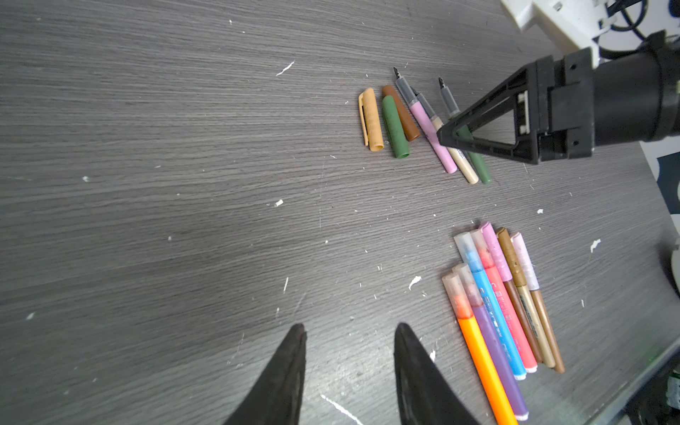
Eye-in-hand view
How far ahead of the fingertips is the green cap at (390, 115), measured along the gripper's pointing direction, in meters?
About 0.182 meters.
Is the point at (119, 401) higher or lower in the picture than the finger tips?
In the picture, the point at (119, 401) appears lower than the finger tips.
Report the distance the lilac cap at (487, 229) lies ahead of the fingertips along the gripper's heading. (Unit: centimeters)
14.7 centimeters ahead.
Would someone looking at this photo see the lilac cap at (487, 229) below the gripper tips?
No.
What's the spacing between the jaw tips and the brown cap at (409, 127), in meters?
0.202 meters, roughly.
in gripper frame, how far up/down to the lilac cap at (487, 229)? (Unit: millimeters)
The gripper should go 46 millimeters down.
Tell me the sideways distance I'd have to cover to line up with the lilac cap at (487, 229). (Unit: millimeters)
Around 147 millimeters right.
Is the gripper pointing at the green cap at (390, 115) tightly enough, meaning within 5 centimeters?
no
